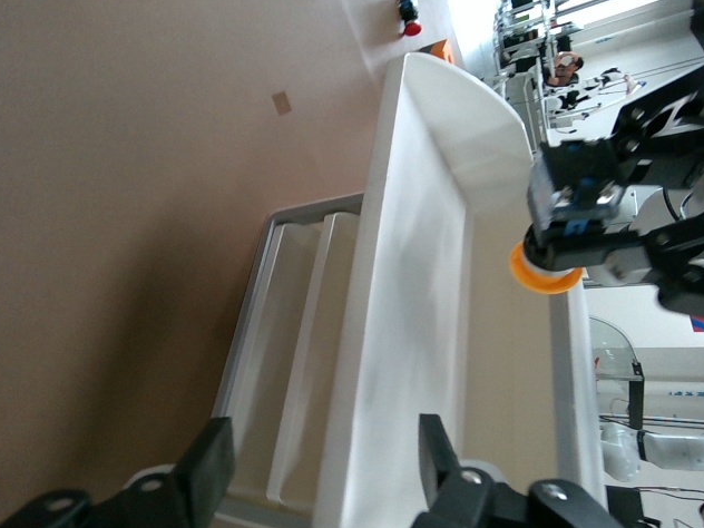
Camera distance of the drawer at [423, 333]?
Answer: About 25.5 cm.
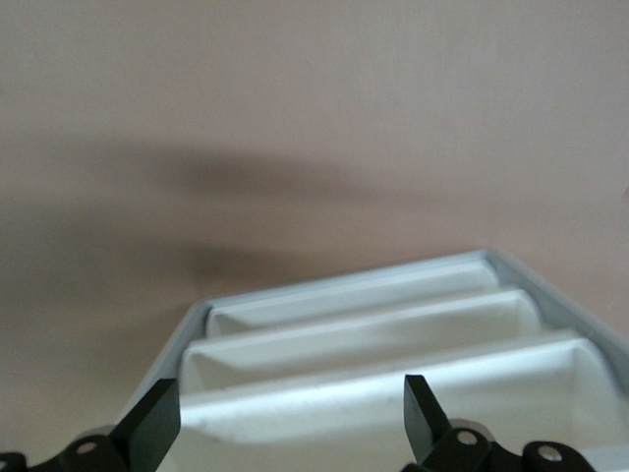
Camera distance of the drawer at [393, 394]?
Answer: About 21.4 cm.
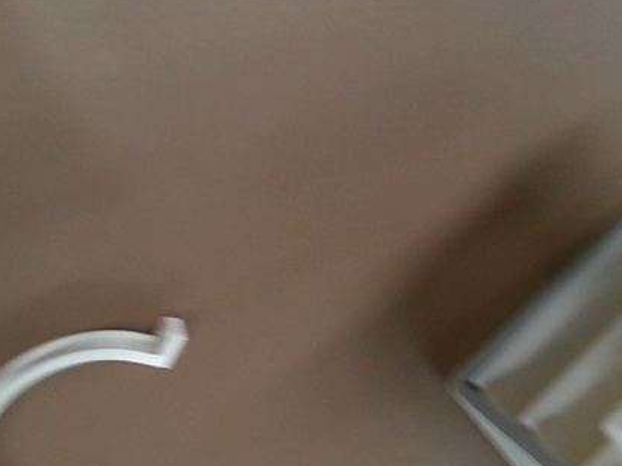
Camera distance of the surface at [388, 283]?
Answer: About 44.6 cm.
